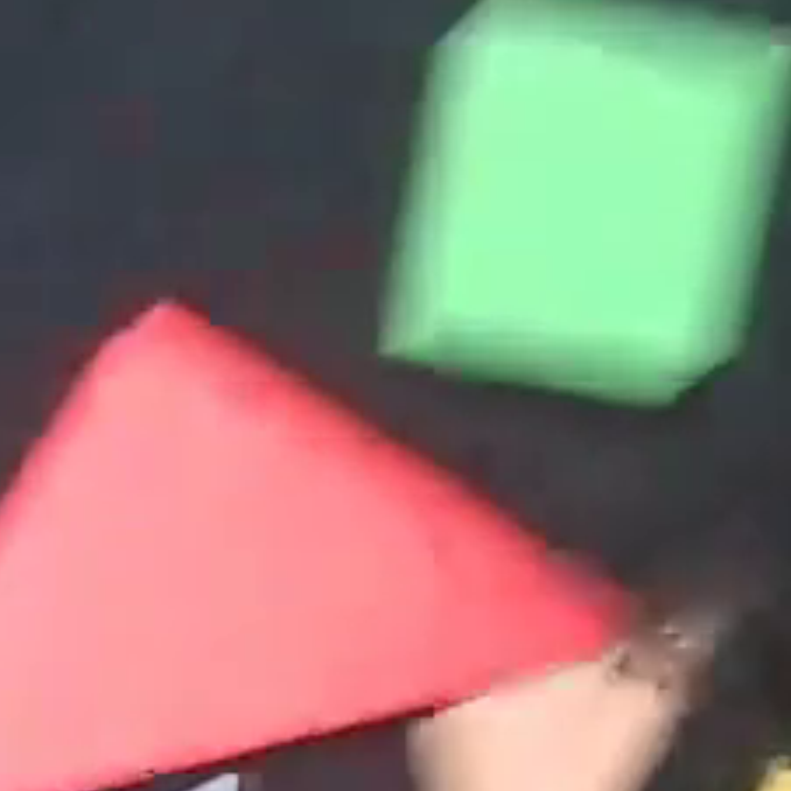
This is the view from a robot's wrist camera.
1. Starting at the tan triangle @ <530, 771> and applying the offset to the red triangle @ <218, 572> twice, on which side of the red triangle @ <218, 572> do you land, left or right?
left
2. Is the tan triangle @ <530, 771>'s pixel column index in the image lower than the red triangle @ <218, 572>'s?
no
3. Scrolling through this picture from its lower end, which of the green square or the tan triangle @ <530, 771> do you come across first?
the tan triangle
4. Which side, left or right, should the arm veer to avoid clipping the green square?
left
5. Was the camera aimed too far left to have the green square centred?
yes
